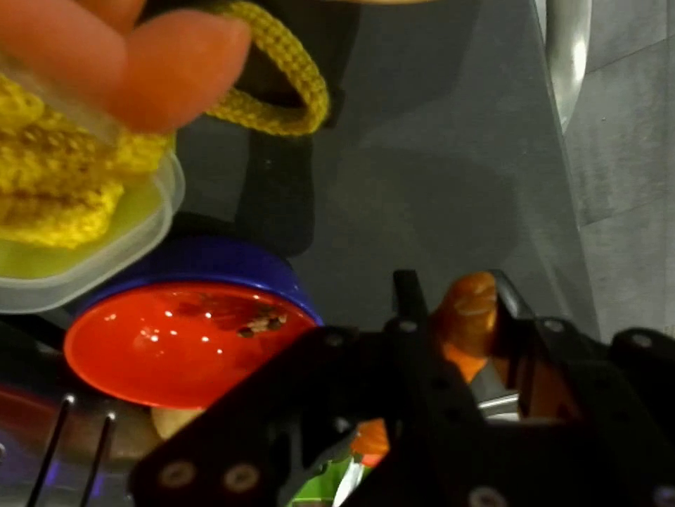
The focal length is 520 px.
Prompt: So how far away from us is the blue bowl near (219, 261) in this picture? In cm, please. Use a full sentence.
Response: The camera depth at the blue bowl near (219, 261) is 25.6 cm.

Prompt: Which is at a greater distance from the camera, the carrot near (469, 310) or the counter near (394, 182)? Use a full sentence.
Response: In this photo, of the carrot near (469, 310) and the counter near (394, 182), the more distant one is the counter.

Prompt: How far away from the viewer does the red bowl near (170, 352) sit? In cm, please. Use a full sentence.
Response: The range from the camera to the red bowl near (170, 352) is 32.2 cm.

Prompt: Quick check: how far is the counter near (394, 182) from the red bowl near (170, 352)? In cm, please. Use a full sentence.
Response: Measured in 3D, the distance from the counter near (394, 182) to the red bowl near (170, 352) is 17.3 cm.

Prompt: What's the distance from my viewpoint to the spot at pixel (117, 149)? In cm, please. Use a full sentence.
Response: The range from the camera to the spot at pixel (117, 149) is 14.9 cm.

